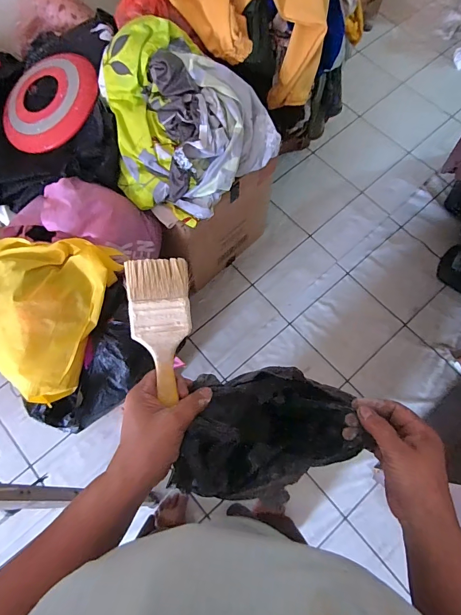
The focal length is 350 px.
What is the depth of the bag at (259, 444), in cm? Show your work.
Opposite edges: (180, 447), (375, 446)
Real span ≈ 22.3 cm
Apparent span = √((375 - 180)² + (447 - 446)²) = 195 px
Depth = focal length · real span / apparent span = 350 · 22.3 / 195 = 40.0 cm
